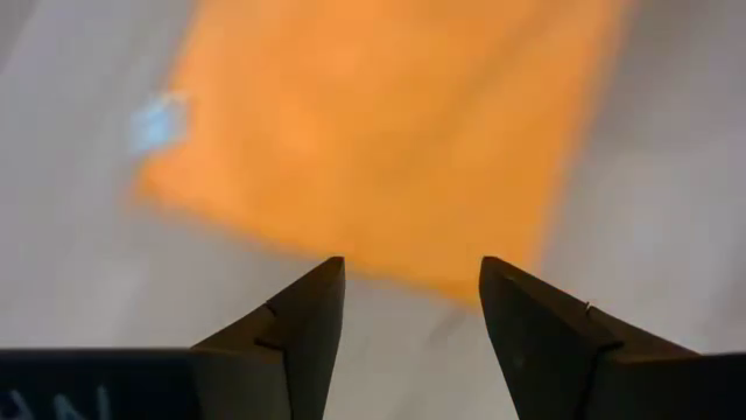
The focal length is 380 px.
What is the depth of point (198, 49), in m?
0.169
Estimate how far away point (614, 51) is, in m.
0.190
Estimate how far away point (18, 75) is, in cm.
16.2
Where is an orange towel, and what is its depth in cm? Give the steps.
Position in the image: (389, 114)
Endpoints: (186, 44), (569, 158)
Size in the image = sqrt((569 - 186)**2 + (158 - 44)**2) = 400 px
Actual size ~ 19.2 cm
Distance from the camera = focal length * actual size / size in the image = 380 * 19.2 / 400 = 18.2 cm
